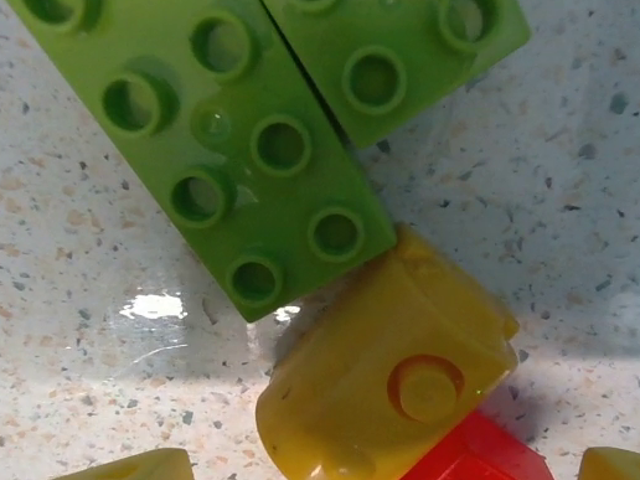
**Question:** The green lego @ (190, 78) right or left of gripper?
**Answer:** Left

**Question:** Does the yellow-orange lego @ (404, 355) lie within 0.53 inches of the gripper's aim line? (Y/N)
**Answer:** N

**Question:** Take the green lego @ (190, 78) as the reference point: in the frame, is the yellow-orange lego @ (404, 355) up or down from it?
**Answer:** Down

